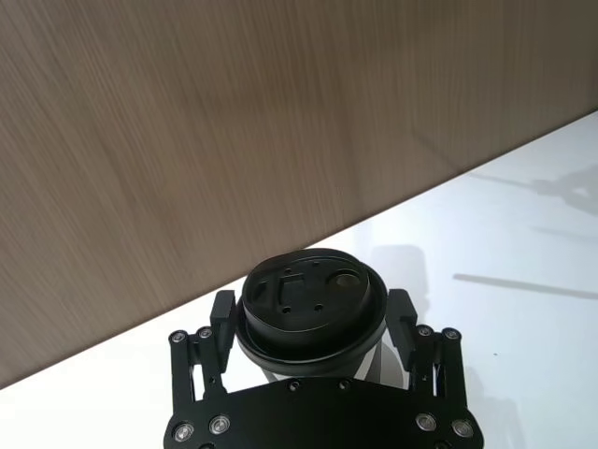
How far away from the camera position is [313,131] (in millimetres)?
386

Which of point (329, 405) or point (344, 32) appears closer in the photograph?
point (329, 405)

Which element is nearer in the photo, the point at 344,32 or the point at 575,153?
the point at 344,32

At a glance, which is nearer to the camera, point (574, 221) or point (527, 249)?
point (527, 249)

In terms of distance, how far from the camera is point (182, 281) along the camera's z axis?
386 millimetres

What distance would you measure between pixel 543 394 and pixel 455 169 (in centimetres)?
34.3

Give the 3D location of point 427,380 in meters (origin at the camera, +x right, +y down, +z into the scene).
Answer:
(0.046, 0.054, 0.129)

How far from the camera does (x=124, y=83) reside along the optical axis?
29.5 cm

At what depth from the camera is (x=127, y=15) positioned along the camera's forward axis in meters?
0.278

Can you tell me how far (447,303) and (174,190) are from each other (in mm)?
259

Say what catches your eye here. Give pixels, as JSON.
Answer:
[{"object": "domed lid", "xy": [313, 291]}]

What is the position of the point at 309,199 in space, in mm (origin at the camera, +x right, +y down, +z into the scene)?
(13, -30, 417)

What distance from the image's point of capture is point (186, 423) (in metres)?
0.108

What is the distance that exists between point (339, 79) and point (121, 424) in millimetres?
367

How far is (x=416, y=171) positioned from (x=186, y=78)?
0.983 feet

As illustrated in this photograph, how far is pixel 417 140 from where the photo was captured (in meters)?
0.453

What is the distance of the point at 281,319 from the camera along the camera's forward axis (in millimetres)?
166

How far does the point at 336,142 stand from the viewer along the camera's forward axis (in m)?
0.403
